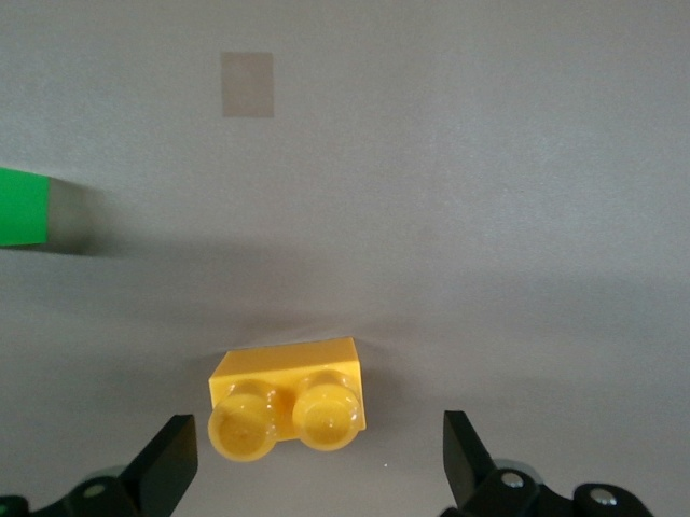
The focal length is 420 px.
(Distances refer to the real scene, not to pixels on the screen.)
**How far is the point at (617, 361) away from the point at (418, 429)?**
Estimated: 4.5 inches.

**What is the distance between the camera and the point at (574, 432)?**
I'd say 8.8 inches.

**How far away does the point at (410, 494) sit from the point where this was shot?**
8.7 inches, roughly.

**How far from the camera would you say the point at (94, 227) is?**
Looks like 7.6 inches.

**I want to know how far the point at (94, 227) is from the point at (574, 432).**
Somewhere around 10.5 inches.

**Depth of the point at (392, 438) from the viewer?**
8.5 inches.

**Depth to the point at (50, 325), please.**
The depth is 7.7 inches.

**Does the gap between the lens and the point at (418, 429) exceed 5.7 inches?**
yes

